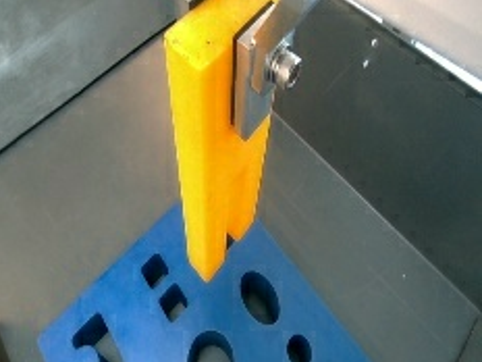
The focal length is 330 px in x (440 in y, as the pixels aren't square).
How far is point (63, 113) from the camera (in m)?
0.50
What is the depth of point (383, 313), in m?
0.36
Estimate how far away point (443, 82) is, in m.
0.31
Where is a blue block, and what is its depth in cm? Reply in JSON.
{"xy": [269, 358], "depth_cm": 29.7}
